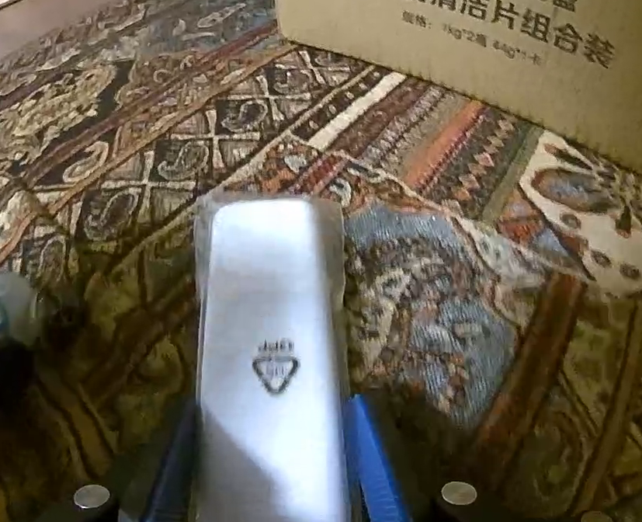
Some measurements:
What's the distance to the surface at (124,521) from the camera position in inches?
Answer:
2.6 inches.
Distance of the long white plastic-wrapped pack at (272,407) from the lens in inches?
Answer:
4.4 inches.
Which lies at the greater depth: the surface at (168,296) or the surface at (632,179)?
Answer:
The surface at (632,179).
